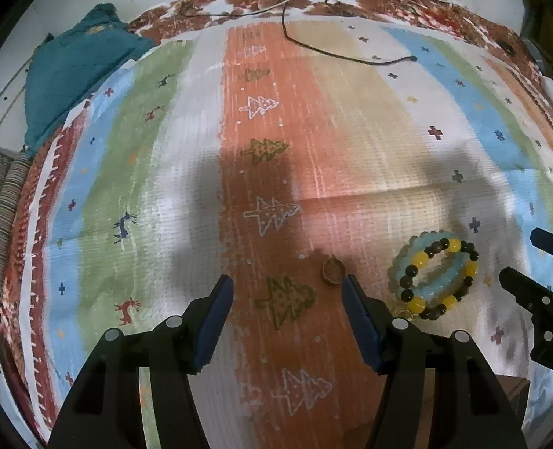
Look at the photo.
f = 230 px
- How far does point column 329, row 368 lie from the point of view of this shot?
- Maybe 130 mm.
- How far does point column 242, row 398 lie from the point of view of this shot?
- Maybe 124 mm.
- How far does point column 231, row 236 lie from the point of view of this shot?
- Maybe 170 mm.
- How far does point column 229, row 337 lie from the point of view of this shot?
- Maybe 143 mm.
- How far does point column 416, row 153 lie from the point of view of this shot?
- Maybe 185 mm.
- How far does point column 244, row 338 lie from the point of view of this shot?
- Maybe 142 mm.
